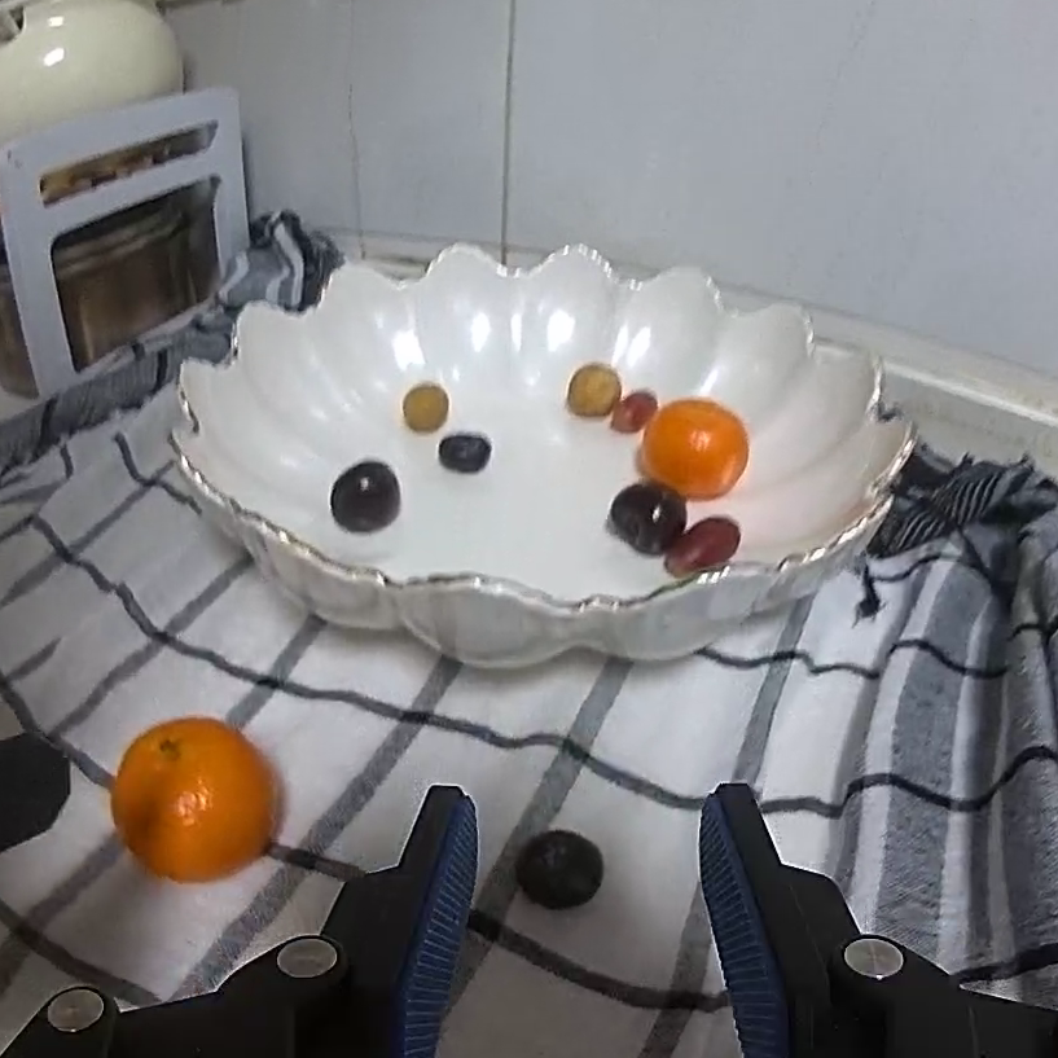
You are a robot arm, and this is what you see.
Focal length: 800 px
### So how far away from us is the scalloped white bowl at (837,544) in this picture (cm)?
22.6 cm.

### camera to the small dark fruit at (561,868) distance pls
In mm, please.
200 mm.

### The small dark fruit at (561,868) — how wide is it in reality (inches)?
0.9 in.

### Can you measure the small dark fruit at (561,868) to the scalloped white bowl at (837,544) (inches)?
4.7 in.

